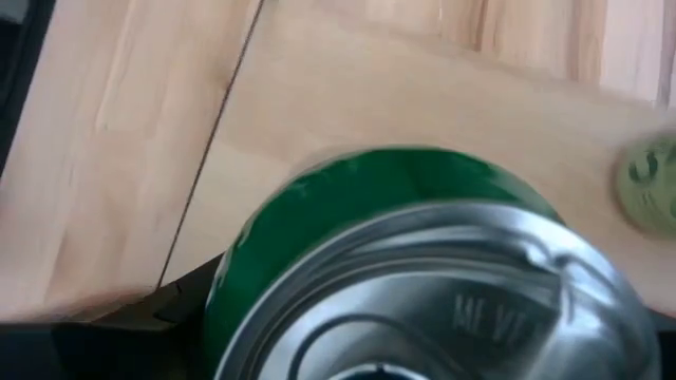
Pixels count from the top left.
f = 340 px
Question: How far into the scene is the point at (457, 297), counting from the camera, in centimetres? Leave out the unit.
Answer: 6.0

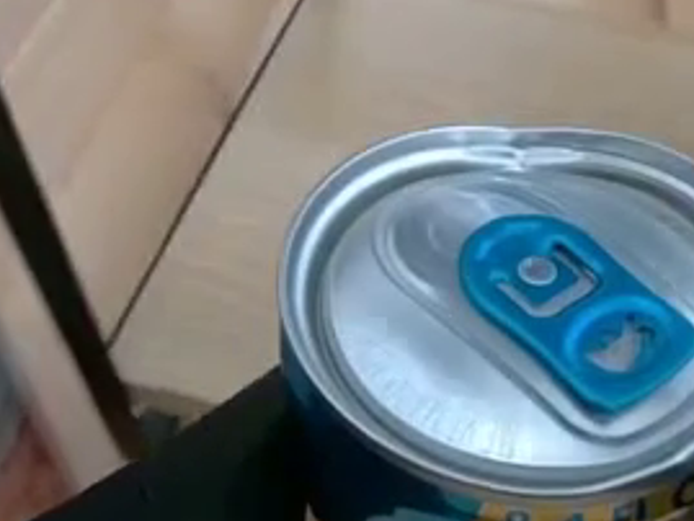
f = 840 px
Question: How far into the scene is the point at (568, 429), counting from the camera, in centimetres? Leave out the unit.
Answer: 7.5

